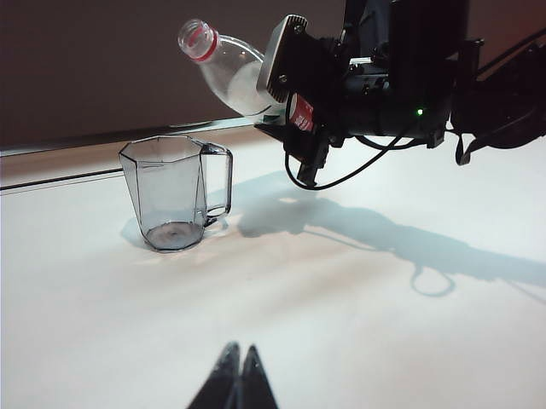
Operator: Horizontal and vertical move so the jaws point at the bottle at column 228, row 61?
Robot: 4.3 cm to the left, 2.0 cm up
Operator: How far does the hand have to reach forward to get level with the bottle at column 228, row 61?
Robot: 32.2 cm
